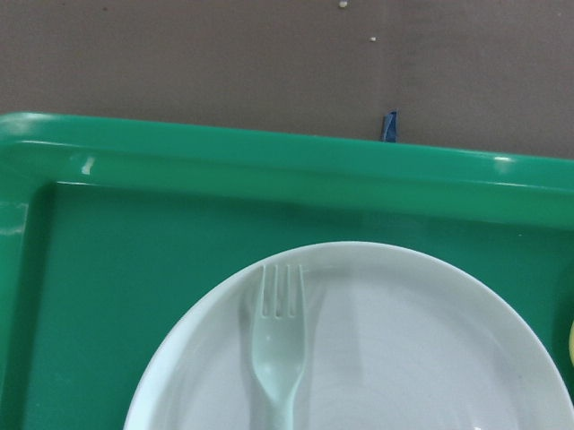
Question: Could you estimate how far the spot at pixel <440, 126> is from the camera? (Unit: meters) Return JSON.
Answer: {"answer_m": 0.208}

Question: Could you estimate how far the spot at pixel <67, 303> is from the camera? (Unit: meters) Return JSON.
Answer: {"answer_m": 0.195}

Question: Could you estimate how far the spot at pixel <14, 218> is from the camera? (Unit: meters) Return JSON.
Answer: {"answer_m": 0.187}

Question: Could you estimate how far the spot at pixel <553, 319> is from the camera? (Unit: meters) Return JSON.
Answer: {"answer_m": 0.198}

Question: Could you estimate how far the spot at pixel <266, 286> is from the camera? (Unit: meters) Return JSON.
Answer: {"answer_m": 0.184}

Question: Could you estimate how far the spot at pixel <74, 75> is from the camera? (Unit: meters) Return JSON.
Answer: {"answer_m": 0.208}

